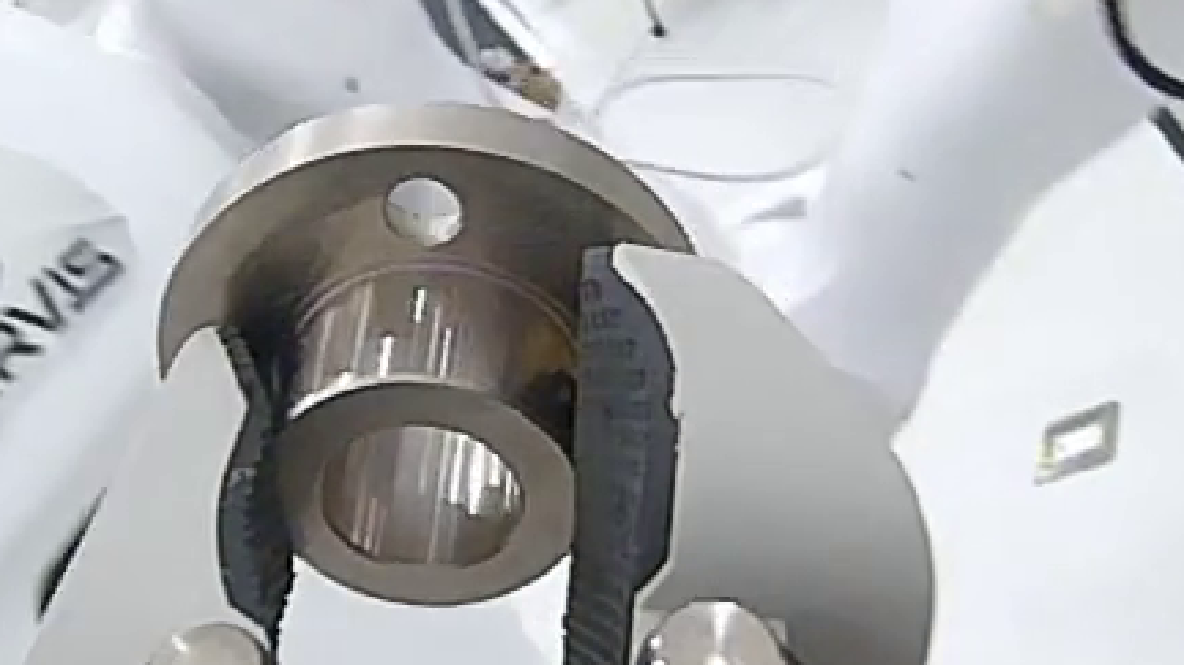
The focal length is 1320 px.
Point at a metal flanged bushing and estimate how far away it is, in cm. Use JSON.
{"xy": [397, 264], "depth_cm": 12.7}
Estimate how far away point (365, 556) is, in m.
0.132
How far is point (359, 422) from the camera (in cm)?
12.4
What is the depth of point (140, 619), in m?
0.095
